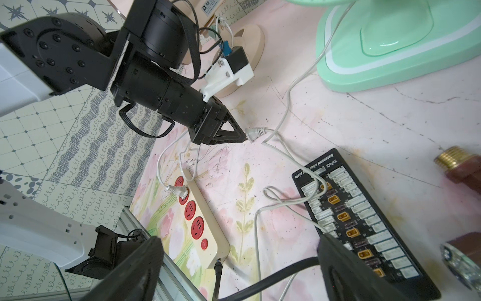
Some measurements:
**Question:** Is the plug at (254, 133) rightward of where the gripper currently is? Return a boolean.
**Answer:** True

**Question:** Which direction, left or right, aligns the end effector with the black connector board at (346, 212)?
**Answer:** Right

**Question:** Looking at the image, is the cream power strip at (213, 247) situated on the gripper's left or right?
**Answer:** Left

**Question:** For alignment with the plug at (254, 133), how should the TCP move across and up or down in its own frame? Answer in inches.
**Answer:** 1.2 in right, then 1.7 in down

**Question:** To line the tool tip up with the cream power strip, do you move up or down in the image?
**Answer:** Down

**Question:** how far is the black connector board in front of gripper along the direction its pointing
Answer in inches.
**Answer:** 2.9 in

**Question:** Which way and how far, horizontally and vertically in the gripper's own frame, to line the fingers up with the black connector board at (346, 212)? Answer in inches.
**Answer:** 4.6 in right, then 2.1 in down

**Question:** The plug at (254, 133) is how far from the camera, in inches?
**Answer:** 13.7 in

